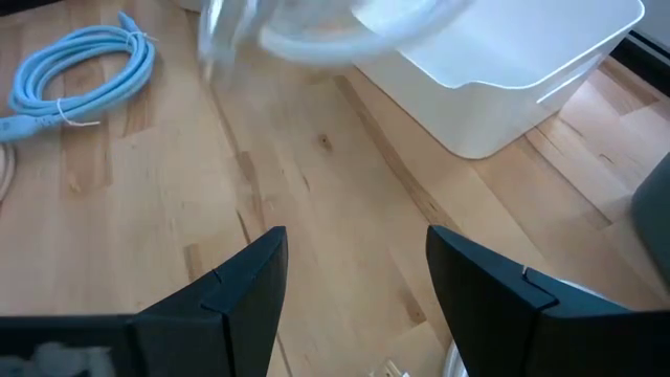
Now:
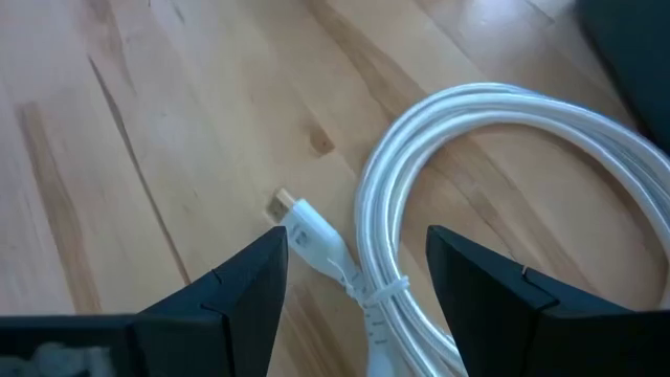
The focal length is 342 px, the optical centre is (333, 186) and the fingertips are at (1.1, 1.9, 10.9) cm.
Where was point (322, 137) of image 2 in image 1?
[416, 308]
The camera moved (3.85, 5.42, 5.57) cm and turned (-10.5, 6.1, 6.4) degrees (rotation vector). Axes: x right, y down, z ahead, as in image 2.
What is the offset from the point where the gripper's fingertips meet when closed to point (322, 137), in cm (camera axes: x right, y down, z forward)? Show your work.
In image 1: (416, 308)
Lens distortion: small
Without the rotation = (416, 308) rotated by (10.5, -6.1, -6.4) degrees = (384, 232)
Parallax in y = 232 - 137 = 95 px
Pixels from centre = 232 - 186 = 46 px
Depth = (focal length * move down - pixels from centre * move ahead) / parallax = (342 * 5.42 - 46 * 5.57) / 95 = (1853.64 - 256.22) / 95 = 1597.42 / 95 = 16.8 cm
Right of the camera = (x - centre x) * depth / focal length = (322 - 333) * 16.8 / 342 = -0.5 cm
Down from the camera = (y - centre y) * depth / focal length = (137 - 186) * 16.8 / 342 = -2.4 cm
From the fingertips = (right, down, depth) - fingertips = (-0.5, -2.4, 16.8) - (1.1, 1.9, 10.9) = (-1.6, -4.3, 5.9) cm
Is that point where the fingertips would close? no
